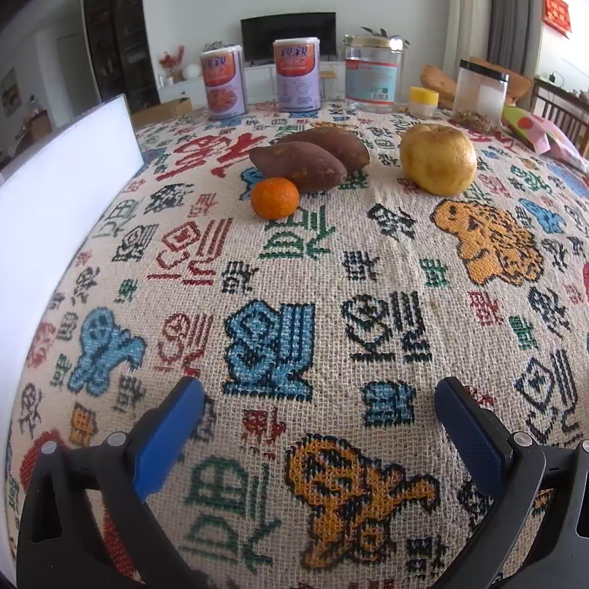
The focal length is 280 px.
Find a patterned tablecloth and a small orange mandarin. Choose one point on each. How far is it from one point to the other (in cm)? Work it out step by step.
Patterned tablecloth: pixel (321, 272), depth ≈ 15.1 cm
Small orange mandarin: pixel (274, 198), depth ≈ 16.6 cm
Difference in the image plane ≈ 5.6 cm
Depth difference = 16.6 − 15.1 = 1.5 cm
Total distance = √(difference in the image plane² + depth difference²) = √(5.6² + 1.5²) = 5.8 cm
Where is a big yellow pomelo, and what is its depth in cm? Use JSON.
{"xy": [439, 159], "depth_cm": 16.9}
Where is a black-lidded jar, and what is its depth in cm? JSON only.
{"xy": [480, 93], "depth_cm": 28.8}
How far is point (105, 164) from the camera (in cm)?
19.5
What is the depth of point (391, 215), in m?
0.182
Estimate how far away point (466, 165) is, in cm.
16.7
